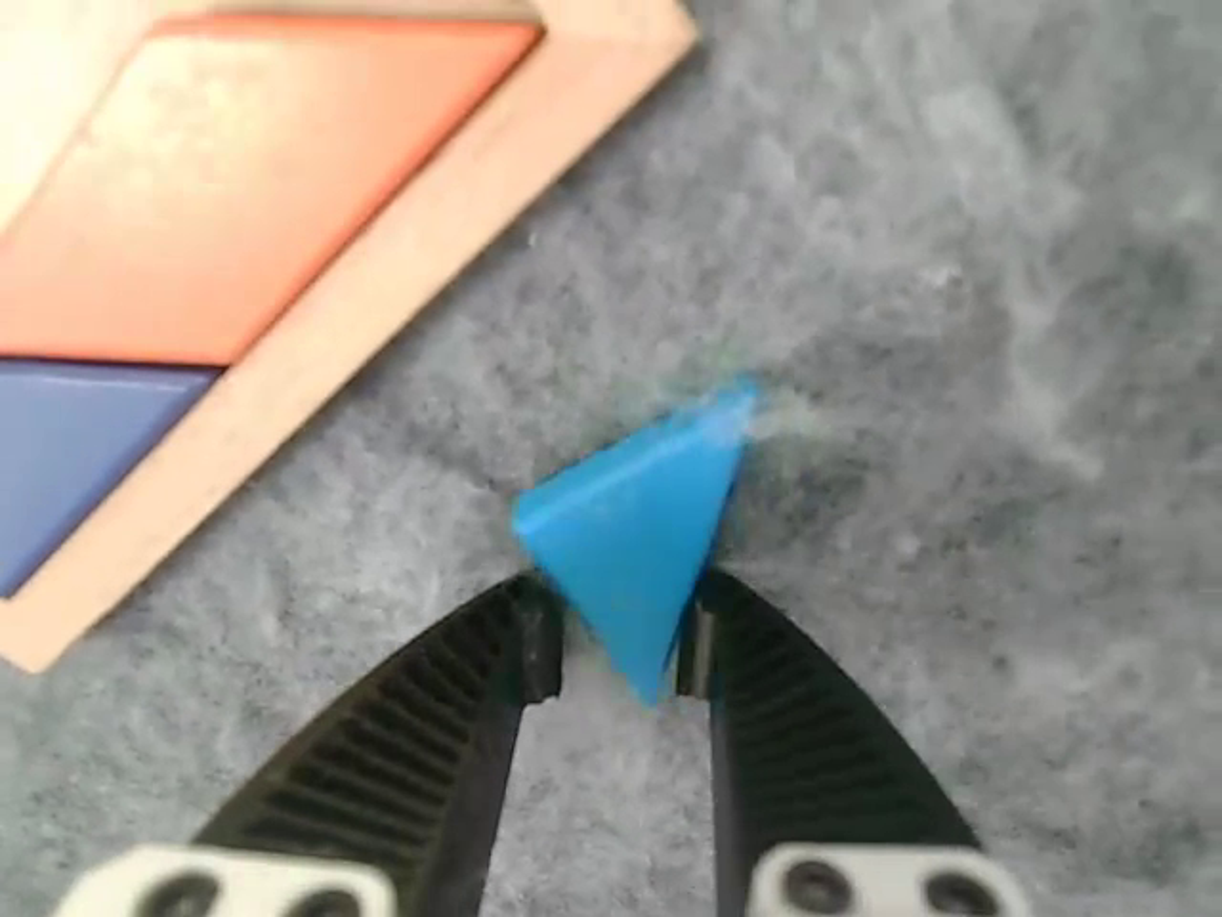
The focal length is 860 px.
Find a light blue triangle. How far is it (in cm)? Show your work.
Location: (640, 518)
Edge pixels: (533, 488), (710, 544)
Apparent span = sqrt((710 - 533)^2 + (544 - 488)^2) = 186 px
Actual span ≈ 2.4 cm
Depth = focal length * actual span / apparent span = 860 * 2.4 / 186 = 11.1 cm
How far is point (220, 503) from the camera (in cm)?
11.7
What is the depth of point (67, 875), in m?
0.156
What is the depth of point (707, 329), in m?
0.104
